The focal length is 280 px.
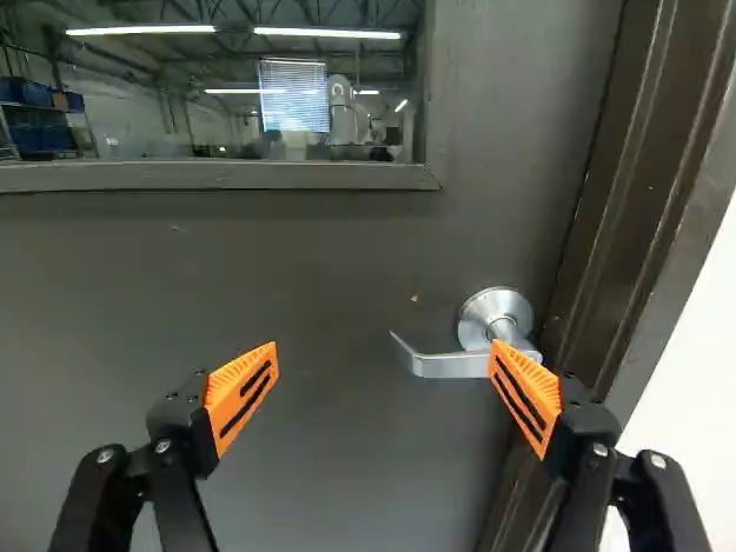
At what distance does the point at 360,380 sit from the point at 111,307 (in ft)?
0.86

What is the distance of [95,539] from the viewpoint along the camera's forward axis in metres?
0.08

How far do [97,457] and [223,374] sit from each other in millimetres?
51

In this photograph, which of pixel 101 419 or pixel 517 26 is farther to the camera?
pixel 101 419

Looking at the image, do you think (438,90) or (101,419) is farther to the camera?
(101,419)

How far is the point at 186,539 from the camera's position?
0.247 ft

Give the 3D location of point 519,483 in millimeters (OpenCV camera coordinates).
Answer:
(206, 281, 357)

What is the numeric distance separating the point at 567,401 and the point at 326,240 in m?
0.21

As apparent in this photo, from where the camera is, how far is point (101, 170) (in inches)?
9.01

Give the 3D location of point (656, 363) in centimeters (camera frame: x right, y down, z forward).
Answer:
(24.7, 7.5, 22.3)

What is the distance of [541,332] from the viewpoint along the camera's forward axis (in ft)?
1.01

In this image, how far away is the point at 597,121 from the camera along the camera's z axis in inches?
9.33

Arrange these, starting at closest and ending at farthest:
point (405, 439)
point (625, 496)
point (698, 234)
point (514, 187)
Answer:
1. point (625, 496)
2. point (698, 234)
3. point (514, 187)
4. point (405, 439)

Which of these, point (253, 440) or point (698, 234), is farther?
point (253, 440)

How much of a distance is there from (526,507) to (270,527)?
37.5 centimetres

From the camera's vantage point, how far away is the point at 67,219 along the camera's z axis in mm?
246

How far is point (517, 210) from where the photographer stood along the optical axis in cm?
26.2

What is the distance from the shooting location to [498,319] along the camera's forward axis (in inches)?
11.30

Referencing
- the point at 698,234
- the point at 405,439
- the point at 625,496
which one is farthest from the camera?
the point at 405,439

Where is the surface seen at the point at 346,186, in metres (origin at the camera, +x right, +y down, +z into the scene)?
(-0.018, -0.075, 0.239)

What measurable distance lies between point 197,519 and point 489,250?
10.94 inches

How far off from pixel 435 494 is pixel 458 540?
0.15m

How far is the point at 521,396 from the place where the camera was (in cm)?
13.7
